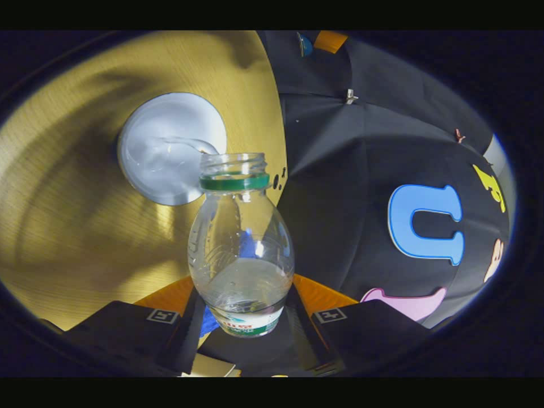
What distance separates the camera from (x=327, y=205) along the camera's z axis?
0.516 m

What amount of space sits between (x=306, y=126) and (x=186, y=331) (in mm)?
614

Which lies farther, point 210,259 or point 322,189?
point 322,189

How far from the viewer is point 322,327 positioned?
5.9 cm

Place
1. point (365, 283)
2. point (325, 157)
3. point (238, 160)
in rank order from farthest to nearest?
point (325, 157), point (365, 283), point (238, 160)

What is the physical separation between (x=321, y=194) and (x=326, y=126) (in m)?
0.244

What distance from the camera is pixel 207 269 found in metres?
0.082

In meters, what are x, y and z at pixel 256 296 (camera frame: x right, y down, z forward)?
(-0.006, 0.057, 0.086)

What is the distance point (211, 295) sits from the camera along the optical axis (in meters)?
0.085

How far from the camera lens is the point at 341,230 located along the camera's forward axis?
18.99 inches

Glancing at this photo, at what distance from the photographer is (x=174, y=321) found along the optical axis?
55 mm

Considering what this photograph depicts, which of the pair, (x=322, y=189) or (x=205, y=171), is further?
(x=322, y=189)

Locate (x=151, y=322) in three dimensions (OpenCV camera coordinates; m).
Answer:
(-0.050, 0.059, 0.049)

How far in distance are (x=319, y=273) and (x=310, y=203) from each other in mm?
234

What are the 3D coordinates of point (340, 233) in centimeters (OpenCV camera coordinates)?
(19.5, 9.2, 48.0)

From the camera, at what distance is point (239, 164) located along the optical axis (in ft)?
0.254

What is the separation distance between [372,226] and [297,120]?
0.436 metres

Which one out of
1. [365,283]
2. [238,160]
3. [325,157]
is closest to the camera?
[238,160]

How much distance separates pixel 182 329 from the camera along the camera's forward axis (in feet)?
0.177

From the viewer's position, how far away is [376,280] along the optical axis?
36.9 cm

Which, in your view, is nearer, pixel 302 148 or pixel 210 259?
pixel 210 259

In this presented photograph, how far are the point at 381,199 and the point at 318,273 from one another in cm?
28.8

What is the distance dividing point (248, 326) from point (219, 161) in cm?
11.7
